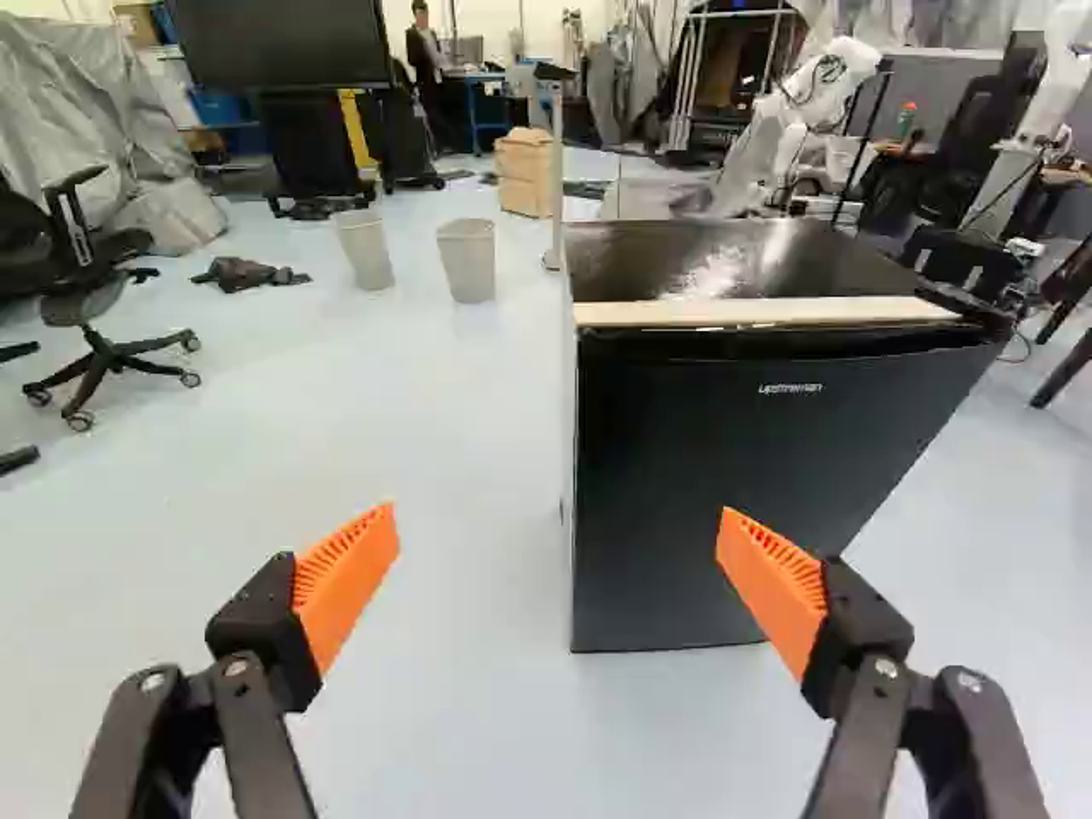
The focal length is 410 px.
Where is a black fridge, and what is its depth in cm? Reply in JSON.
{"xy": [770, 497], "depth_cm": 56.5}
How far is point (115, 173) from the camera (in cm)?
257.2
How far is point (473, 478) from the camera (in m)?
1.265
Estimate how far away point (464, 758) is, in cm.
73.4
